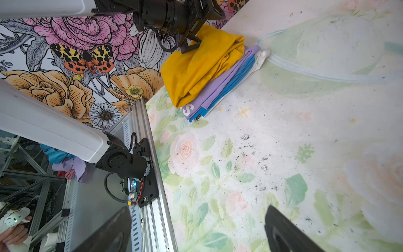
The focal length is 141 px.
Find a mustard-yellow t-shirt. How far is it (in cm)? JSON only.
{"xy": [196, 65], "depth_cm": 35.4}
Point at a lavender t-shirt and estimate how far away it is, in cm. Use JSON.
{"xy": [217, 87], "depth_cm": 34.1}
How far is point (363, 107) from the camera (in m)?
0.223
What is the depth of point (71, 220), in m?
0.572
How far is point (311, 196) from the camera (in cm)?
21.9
